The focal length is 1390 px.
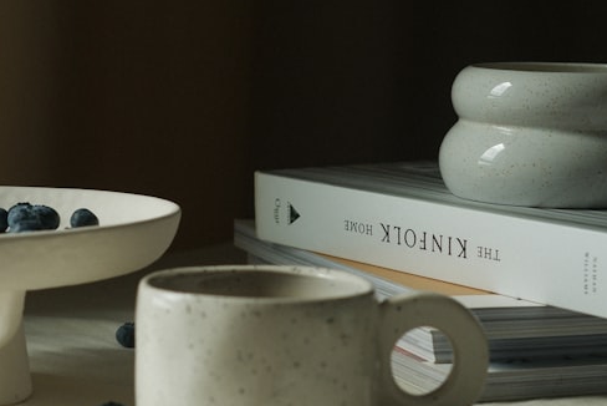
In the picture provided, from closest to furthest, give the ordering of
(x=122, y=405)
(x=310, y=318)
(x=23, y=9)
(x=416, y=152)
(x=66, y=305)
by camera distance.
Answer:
(x=310, y=318) → (x=122, y=405) → (x=66, y=305) → (x=23, y=9) → (x=416, y=152)

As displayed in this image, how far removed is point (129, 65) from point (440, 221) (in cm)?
73

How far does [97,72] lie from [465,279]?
0.73 metres

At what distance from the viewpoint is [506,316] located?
2.61 feet

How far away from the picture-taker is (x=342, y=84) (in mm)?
1691

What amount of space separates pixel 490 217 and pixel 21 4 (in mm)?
713

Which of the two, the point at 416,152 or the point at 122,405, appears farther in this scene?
the point at 416,152

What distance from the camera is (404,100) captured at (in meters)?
1.72

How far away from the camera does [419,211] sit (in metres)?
0.89

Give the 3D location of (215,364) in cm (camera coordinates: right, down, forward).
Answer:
(-4, 7, 60)

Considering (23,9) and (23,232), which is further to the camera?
(23,9)

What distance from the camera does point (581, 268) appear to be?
0.78m

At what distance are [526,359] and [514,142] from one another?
0.14m

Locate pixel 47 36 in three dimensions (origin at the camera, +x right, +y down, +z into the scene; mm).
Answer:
(-263, -171, 1418)

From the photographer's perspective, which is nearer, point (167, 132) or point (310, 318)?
point (310, 318)

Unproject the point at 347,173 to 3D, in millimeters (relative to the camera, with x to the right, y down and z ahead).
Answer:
(33, -22, 1036)

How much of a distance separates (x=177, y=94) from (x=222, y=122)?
10 cm

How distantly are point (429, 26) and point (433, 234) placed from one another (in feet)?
2.91

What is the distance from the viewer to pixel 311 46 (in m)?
1.69

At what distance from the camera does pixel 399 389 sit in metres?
0.67

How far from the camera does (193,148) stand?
1.63m

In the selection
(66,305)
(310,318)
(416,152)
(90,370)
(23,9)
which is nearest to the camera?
(310,318)

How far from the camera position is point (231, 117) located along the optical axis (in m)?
1.69
